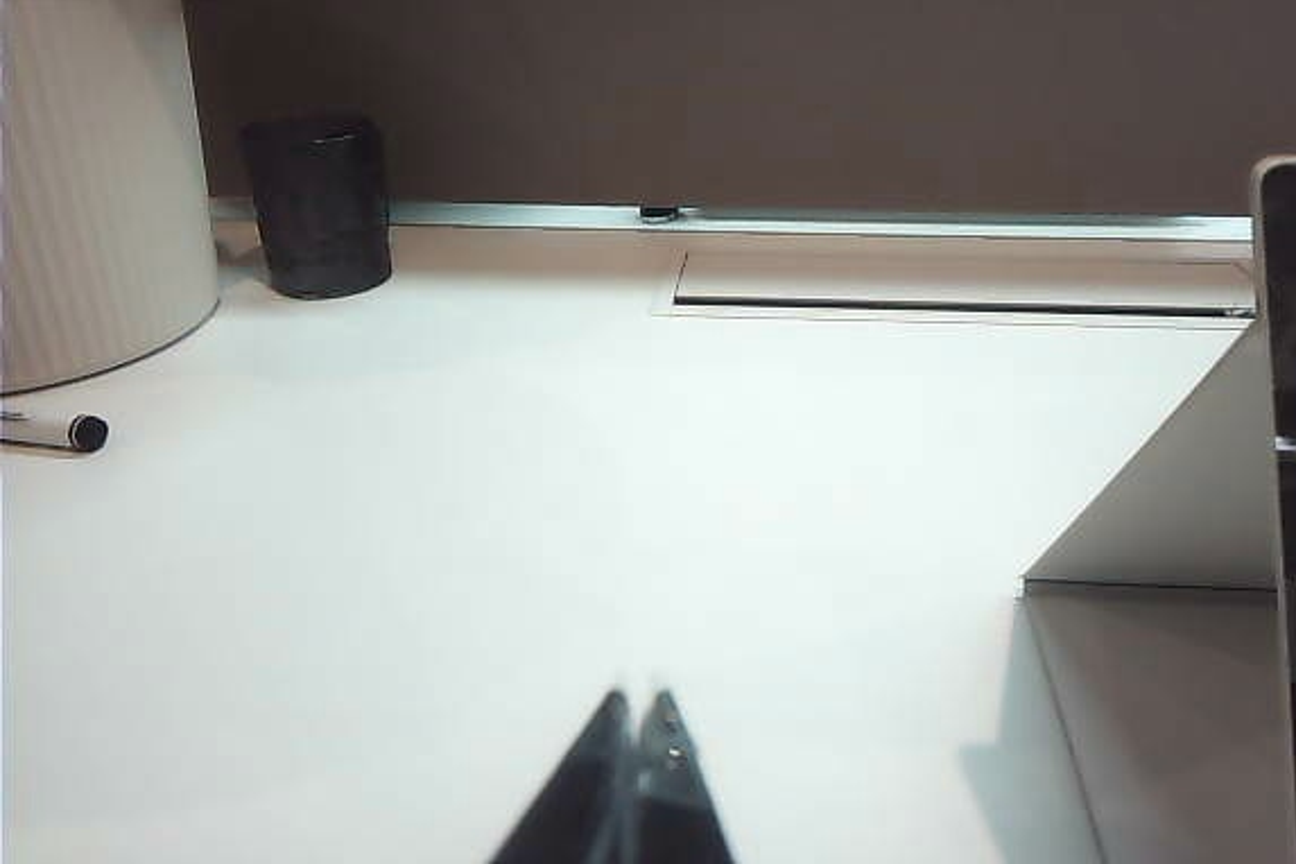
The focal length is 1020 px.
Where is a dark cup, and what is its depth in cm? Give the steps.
Position in the image: (317, 206)
Edges: (308, 117), (329, 297)
Size in pixels = √((329 - 308)² + (297 - 117)²) = 181 px
Physical size ≈ 11.1 cm
Depth = focal length × physical size / size in pixels = 1020 × 11.1 / 181 = 62.6 cm
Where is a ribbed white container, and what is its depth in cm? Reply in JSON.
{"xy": [91, 121], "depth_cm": 50.1}
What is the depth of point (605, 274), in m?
0.680
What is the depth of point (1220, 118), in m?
0.691
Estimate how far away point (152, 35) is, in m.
0.526
